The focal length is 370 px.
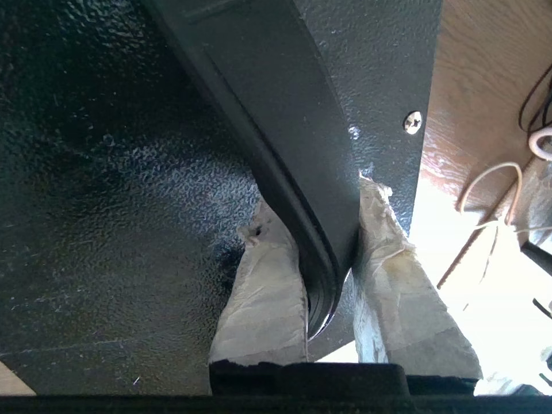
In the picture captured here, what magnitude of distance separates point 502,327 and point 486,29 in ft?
3.701

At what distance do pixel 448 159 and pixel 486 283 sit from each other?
52.1 centimetres

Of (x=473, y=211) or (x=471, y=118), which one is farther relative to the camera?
(x=473, y=211)

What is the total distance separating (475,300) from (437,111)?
667 mm

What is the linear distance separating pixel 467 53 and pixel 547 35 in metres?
0.178

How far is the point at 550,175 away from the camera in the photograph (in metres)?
0.749

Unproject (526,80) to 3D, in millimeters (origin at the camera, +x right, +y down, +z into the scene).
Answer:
(419, -211, 598)

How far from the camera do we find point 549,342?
1.838 meters

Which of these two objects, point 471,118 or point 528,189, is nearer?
point 471,118

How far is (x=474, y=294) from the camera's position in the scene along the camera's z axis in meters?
0.943

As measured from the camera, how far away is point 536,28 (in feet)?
1.782

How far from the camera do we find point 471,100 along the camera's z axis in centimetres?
55.5

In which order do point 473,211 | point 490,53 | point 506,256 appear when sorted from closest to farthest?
point 490,53 < point 473,211 < point 506,256

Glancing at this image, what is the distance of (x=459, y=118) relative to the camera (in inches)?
22.13

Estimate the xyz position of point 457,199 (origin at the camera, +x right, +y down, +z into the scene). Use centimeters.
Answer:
(33.9, -1.3, 67.4)

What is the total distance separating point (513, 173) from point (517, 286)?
1.760 ft

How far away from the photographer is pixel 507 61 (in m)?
0.553

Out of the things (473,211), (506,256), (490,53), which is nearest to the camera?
(490,53)

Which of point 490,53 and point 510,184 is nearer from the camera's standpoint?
point 490,53

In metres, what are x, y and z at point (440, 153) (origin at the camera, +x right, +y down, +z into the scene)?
(0.262, -0.085, 0.581)

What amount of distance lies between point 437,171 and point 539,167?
0.319 metres

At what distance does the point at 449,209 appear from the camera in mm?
677

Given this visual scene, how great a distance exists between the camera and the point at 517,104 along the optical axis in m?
0.616
